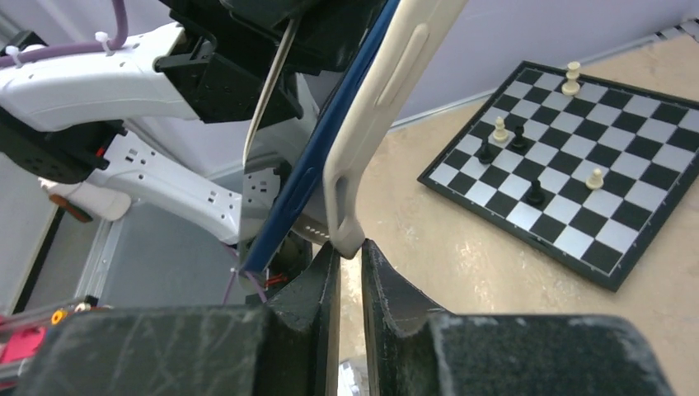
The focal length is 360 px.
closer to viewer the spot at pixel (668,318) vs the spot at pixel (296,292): The spot at pixel (296,292)
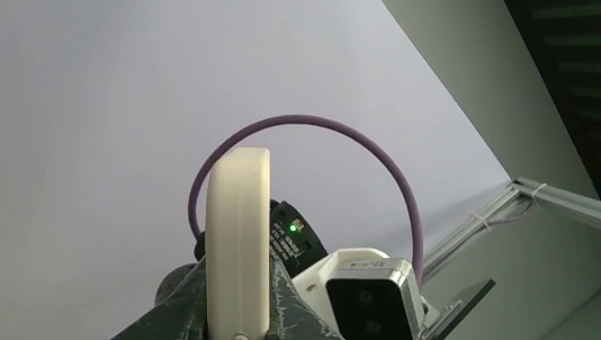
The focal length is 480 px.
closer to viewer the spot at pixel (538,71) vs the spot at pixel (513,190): The spot at pixel (513,190)
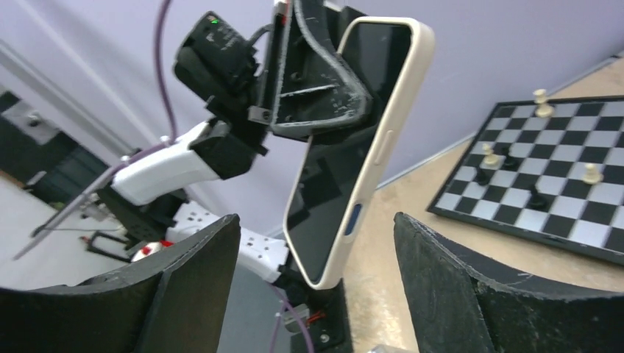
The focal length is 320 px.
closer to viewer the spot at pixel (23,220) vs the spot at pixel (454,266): The spot at pixel (454,266)
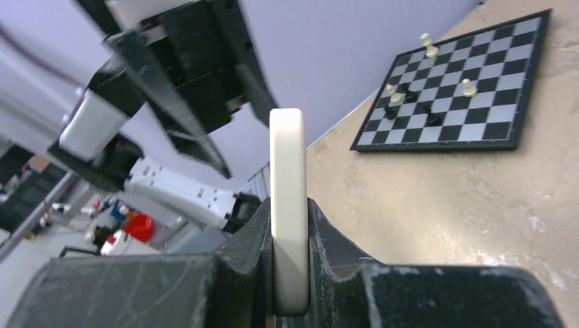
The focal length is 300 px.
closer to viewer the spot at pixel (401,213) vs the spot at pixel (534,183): The spot at pixel (534,183)
